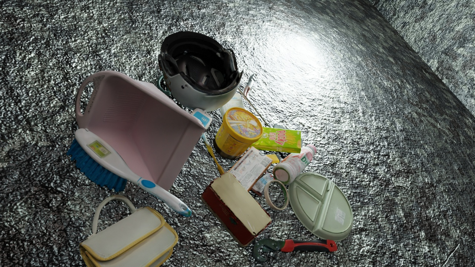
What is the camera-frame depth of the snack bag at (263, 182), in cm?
95.7
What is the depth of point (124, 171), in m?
0.69
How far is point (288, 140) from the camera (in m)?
1.13
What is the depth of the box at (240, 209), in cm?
83.0
